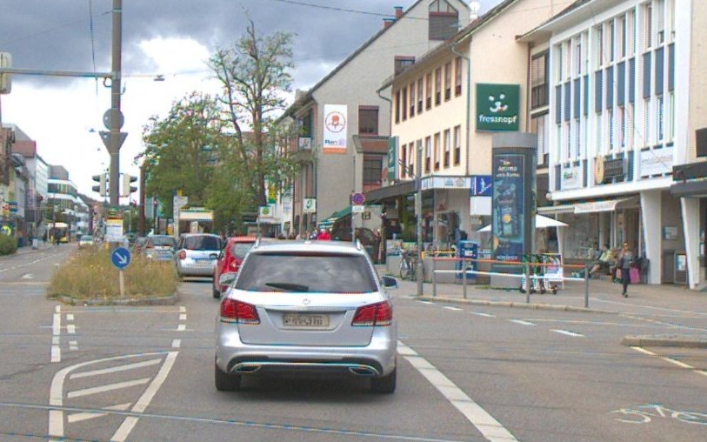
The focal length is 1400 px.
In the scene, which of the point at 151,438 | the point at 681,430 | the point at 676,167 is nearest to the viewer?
the point at 151,438

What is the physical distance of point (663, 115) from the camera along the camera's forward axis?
47106 mm

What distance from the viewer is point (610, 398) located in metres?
14.1

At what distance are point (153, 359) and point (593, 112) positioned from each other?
3864 centimetres

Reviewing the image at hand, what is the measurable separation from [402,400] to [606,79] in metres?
40.6

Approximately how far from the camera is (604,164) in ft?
171

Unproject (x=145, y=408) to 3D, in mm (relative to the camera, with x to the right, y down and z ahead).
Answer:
(-1934, 1660, 13041)

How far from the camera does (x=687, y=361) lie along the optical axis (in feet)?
59.5

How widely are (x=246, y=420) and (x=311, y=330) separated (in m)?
1.14

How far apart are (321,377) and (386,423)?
2.86 feet

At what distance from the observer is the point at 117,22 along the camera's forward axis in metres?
37.6

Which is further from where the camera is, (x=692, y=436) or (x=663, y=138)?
(x=663, y=138)

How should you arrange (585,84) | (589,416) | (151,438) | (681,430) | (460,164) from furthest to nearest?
(460,164) > (585,84) > (589,416) > (681,430) > (151,438)

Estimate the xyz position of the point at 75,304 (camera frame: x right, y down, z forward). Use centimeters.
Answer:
(-578, 166, 2907)

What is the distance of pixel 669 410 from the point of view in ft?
43.9

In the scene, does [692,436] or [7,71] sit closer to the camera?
[692,436]

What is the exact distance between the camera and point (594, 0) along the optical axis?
51.9m

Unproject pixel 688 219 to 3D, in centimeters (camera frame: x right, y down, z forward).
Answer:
(1084, -4, 4552)

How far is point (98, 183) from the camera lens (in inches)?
1475

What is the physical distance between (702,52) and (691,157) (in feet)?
10.7

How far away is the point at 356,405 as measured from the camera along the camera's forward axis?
13.5m

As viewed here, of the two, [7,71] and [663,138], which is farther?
[663,138]

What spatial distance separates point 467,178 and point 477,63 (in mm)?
5871
